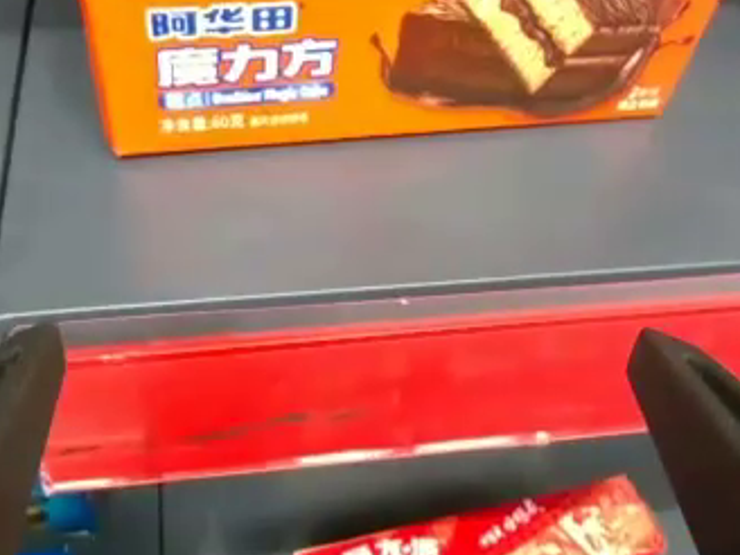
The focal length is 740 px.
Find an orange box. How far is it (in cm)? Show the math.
Location: (249, 55)
Endpoints: (91, 60), (686, 60)
Size in pixels = 686 - 91 = 595 px
True size ~ 17.6 cm
Distance = focal length * true size / size in pixels = 740 * 17.6 / 595 = 21.9 cm
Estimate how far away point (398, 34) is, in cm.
20.3
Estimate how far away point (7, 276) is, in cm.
19.3
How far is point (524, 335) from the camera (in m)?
0.20
